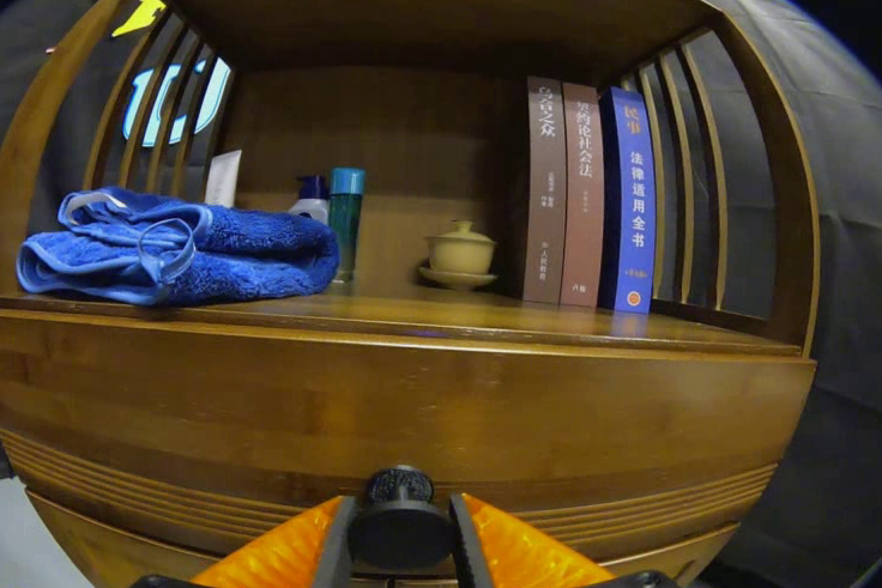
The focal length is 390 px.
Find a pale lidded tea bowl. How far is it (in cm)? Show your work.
Position in the image: (460, 249)
Edges: (428, 244), (490, 266)
Size in the image = √((490 − 428)² + (266 − 244)²) = 66 px
True size ≈ 6.9 cm
Depth = focal length × true size ÷ size in the image = 390 × 6.9 ÷ 66 = 40.8 cm
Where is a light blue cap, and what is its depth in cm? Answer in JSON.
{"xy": [349, 181], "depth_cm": 37.0}
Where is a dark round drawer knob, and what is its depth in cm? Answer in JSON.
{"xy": [399, 519], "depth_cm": 11.7}
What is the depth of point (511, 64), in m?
0.379
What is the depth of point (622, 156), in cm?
28.3
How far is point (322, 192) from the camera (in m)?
0.403
